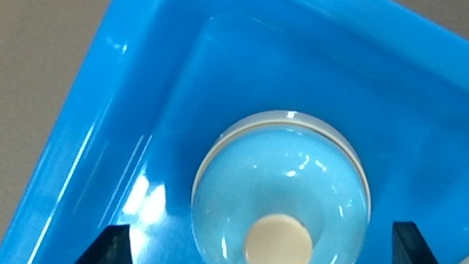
Prompt: Sideways distance, fingertips to the pale blue bell?
Response: About 0.7 centimeters right.

